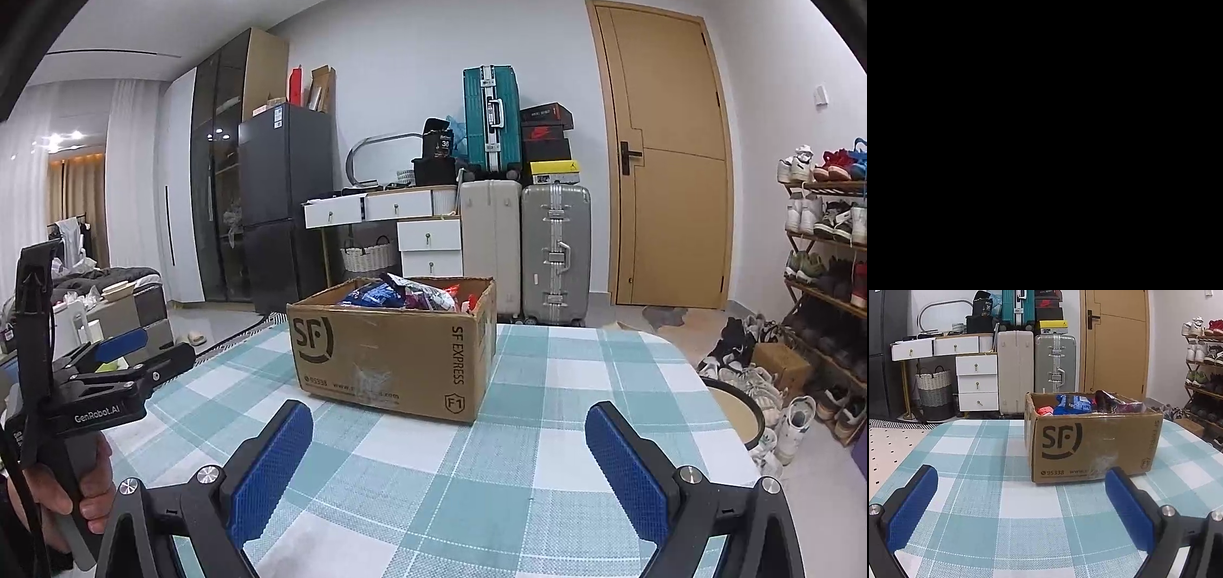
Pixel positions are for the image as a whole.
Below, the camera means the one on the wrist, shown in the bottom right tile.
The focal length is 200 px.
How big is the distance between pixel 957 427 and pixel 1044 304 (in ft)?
6.825

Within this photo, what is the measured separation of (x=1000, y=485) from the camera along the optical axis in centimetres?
34.9

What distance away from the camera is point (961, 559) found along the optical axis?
0.650ft

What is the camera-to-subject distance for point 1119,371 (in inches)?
118.79

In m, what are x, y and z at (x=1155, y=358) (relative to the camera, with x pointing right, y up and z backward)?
(1.969, 1.244, -2.977)

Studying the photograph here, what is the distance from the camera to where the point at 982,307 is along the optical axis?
178.6 cm

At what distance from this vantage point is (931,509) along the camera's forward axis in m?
0.265

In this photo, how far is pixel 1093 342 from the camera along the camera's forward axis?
2753 millimetres

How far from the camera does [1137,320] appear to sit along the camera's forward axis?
107.44 inches

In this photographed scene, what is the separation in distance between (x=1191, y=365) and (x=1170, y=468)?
2.172m

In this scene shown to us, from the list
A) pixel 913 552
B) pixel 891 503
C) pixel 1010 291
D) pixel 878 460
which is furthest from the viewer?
pixel 1010 291

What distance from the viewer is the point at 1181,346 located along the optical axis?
225.1 centimetres

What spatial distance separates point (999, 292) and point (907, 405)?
186.3cm

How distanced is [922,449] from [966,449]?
0.369ft

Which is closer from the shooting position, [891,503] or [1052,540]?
[891,503]

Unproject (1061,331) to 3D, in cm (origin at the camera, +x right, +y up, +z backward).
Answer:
(20.2, 113.2, -205.9)

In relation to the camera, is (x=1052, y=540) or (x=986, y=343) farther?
(x=986, y=343)
